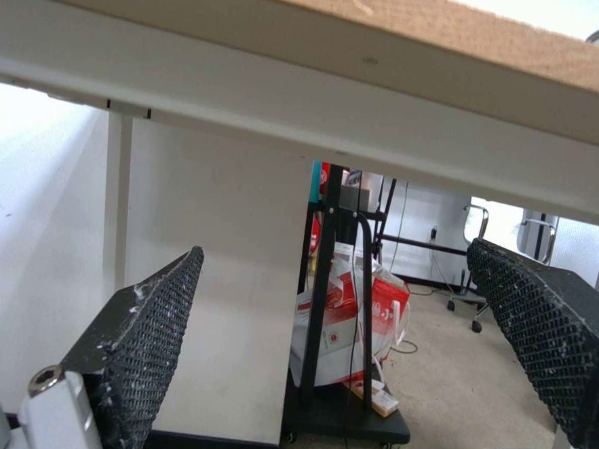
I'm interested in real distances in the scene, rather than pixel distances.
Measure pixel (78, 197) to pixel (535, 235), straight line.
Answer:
293cm
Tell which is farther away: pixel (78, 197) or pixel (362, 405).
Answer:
pixel (362, 405)
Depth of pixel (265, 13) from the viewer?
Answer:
19cm
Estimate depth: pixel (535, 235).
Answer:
250cm
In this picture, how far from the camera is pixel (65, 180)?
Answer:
78cm
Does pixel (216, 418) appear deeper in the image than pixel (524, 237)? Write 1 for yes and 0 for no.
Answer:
0
